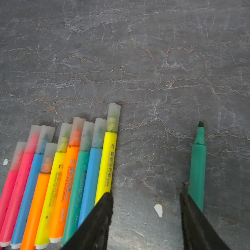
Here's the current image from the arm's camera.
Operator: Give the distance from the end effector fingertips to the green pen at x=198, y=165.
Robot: 8.0 centimetres from the fingertips.
